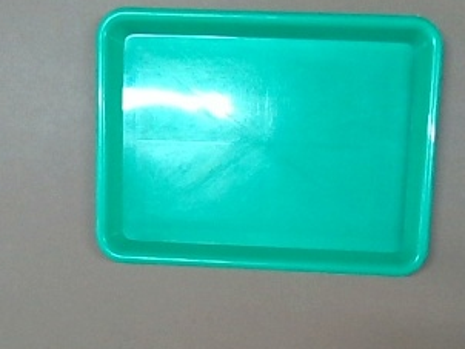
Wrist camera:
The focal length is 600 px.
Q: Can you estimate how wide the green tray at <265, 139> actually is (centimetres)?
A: 33.3
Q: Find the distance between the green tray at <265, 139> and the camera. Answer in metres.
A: 0.611
